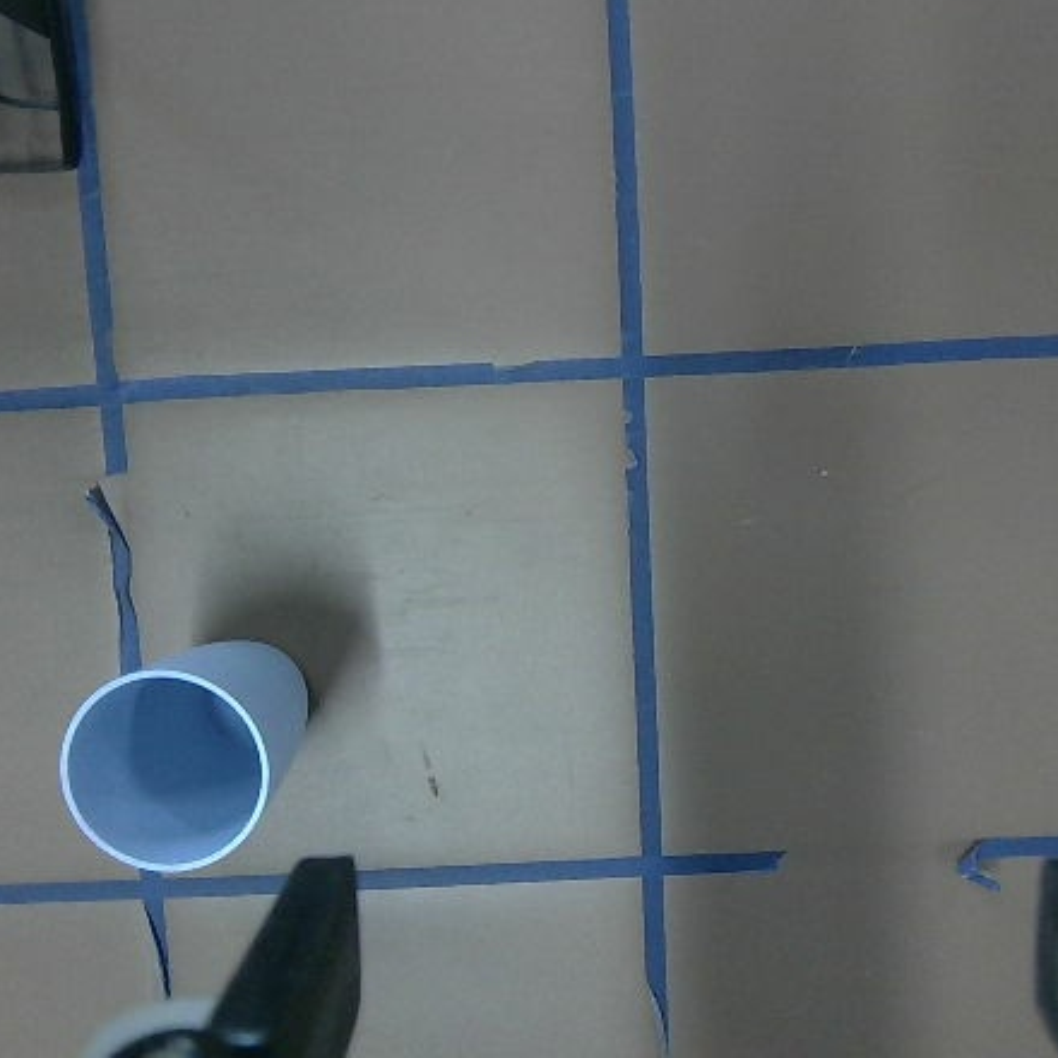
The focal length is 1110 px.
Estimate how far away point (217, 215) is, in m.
0.506
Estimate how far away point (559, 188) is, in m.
0.505
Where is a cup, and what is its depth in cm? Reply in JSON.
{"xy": [181, 746], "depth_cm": 50.7}
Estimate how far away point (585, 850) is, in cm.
53.7
